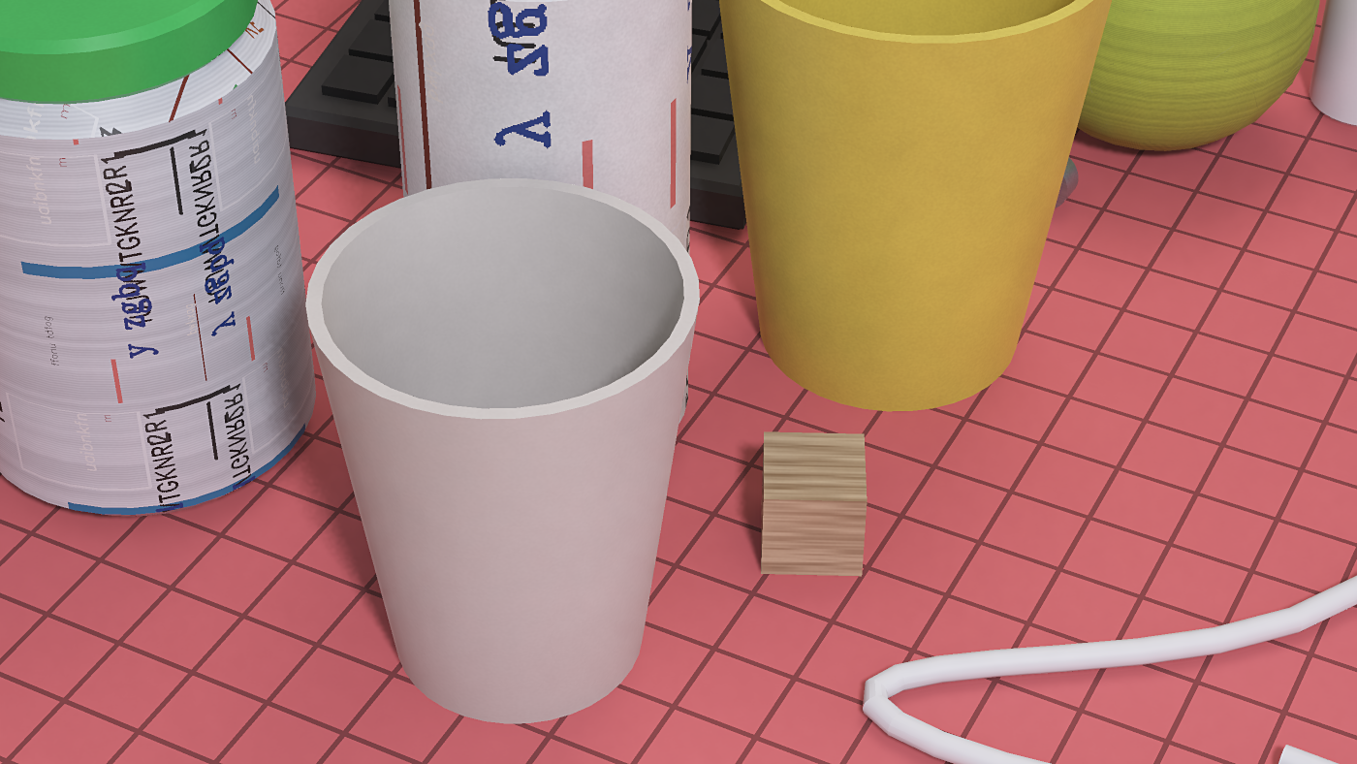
Query: Which of the block at [813, 503] and point [692, 151] is at the greater distance from the camera?
Result: point [692, 151]
Query: depth of the cup at [520, 493]
Measure in m.
Result: 0.493
Query: What is the depth value of point [95, 243], in m?
Result: 0.538
Query: Which of these is closer to the viewer: point [1228, 229] or point [588, 317]?
Result: point [588, 317]
